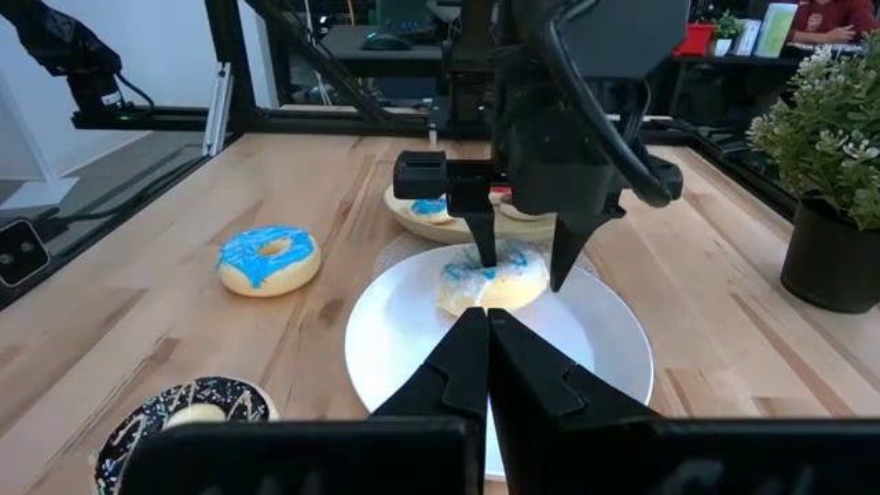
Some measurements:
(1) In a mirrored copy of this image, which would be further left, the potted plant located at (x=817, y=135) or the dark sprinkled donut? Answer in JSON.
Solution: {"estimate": "the potted plant"}
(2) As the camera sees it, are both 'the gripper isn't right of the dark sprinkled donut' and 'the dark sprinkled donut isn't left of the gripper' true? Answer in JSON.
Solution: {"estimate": "no"}
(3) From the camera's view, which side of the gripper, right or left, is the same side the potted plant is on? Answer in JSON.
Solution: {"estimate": "right"}
